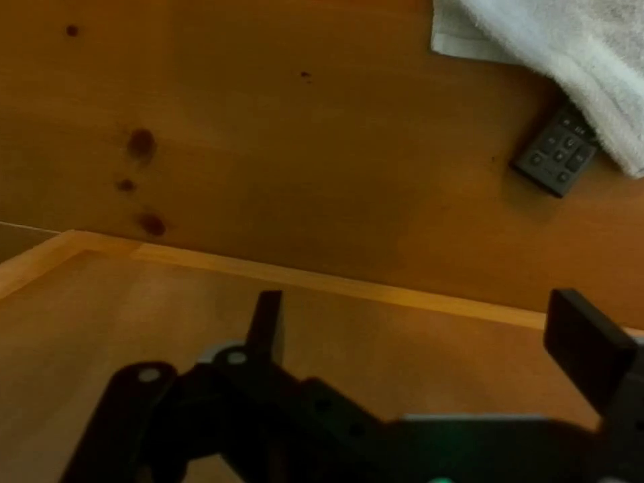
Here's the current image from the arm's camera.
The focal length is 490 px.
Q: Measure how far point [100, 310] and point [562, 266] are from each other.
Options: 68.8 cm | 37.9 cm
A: 37.9 cm
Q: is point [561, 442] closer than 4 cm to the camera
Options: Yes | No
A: No
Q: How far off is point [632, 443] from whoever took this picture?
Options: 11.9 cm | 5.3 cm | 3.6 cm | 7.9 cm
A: 7.9 cm
